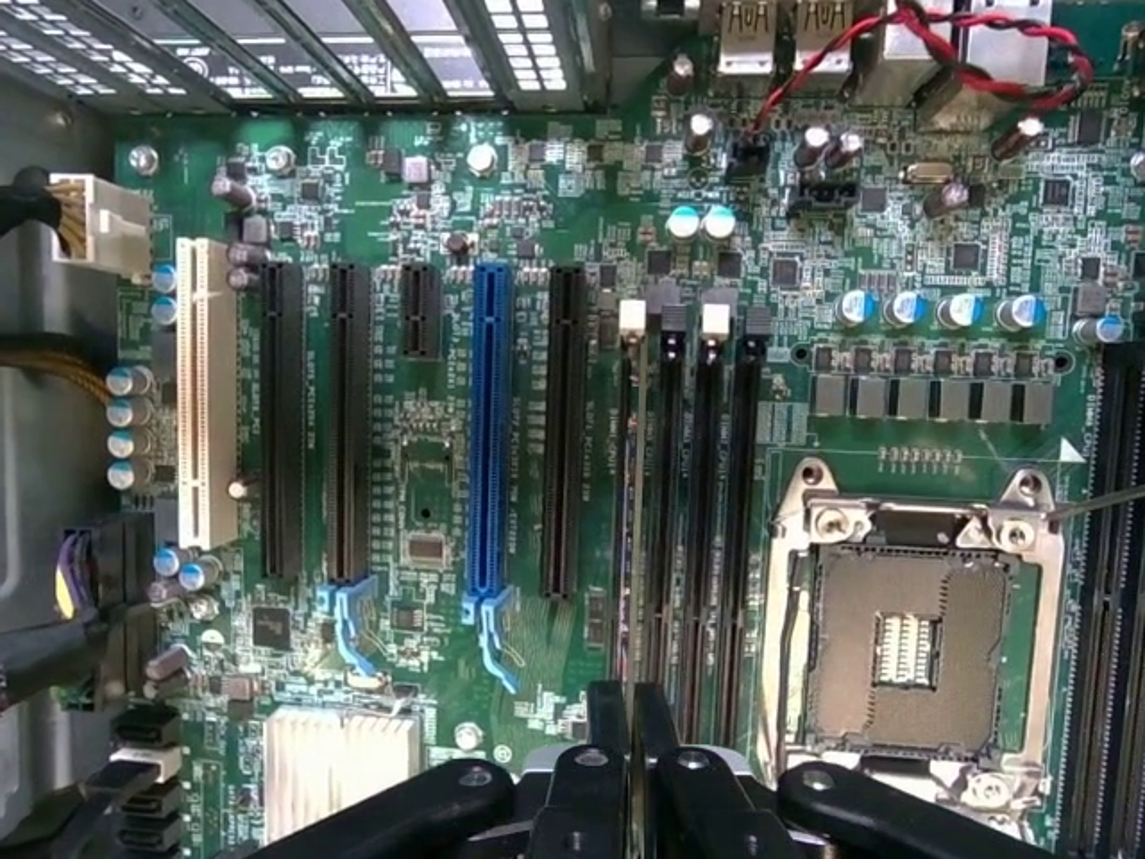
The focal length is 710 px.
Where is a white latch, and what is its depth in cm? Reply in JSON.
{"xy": [632, 317], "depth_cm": 17.6}
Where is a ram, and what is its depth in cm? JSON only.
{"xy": [628, 518], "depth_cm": 19.7}
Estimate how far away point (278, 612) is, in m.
0.21
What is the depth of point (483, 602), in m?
0.19
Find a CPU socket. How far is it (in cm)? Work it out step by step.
Location: (915, 627)
Endpoints: (762, 630), (1056, 654)
Size in the image = √((1056 - 762)² + (654 - 630)²) = 295 px
Actual size ≈ 7.9 cm
Depth = focal length × actual size / size in the image = 710 × 7.9 / 295 = 19.0 cm
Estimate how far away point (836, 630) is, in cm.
19.3
